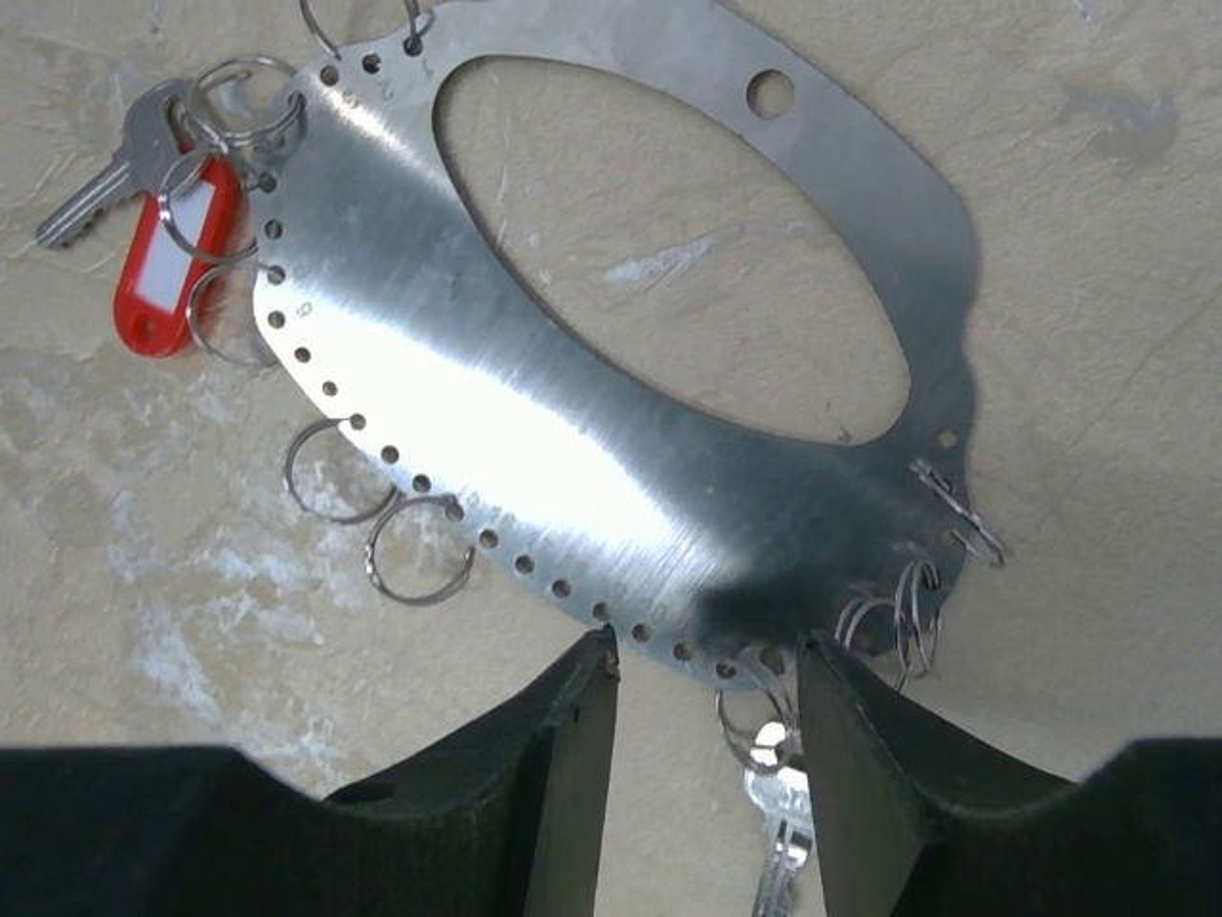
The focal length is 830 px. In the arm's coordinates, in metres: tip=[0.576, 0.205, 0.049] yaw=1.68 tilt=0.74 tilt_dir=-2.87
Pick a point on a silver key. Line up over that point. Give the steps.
Silver key: at (147, 151)
Where the gripper would land: (726, 586)
Gap right in the image ≈ -0.128 m
Gap up in the image ≈ 0.093 m
Image right, in the arm's axes = (cos(yaw), sin(yaw)) = (cos(1.68), sin(1.68)) = (-0.109, 0.994)
Image up, in the arm's axes = (-sin(yaw), cos(yaw)) = (-0.994, -0.109)
Move = gap right · image right + gap up · image up = -0.128 · (-0.109, 0.994) + 0.093 · (-0.994, -0.109) = (-0.078, -0.137) m
Target = tip + move = (0.576, 0.205) + (-0.078, -0.137) = (0.498, 0.068) m
Length of the move = √((-0.078)² + (-0.137)²) = 0.158 m
Lined up already (within 0.02 m)? 0.158 ≥ 0.02, so no
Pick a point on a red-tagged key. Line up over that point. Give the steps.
Red-tagged key: at (159, 277)
Where the gripper would land: (726, 586)
Gap right in the image ≈ -0.125 m
Gap up in the image ≈ 0.066 m
Image right, in the arm's axes = (cos(yaw), sin(yaw)) = (cos(1.68), sin(1.68)) = (-0.109, 0.994)
Image up, in the arm's axes = (-sin(yaw), cos(yaw)) = (-0.994, -0.109)
Move = gap right · image right + gap up · image up = -0.125 · (-0.109, 0.994) + 0.066 · (-0.994, -0.109) = (-0.052, -0.131) m
Target = tip + move = (0.576, 0.205) + (-0.052, -0.131) = (0.524, 0.074) m
Length of the move = √((-0.052)² + (-0.131)²) = 0.141 m
Lined up already (within 0.02 m)? 0.141 ≥ 0.02, so no
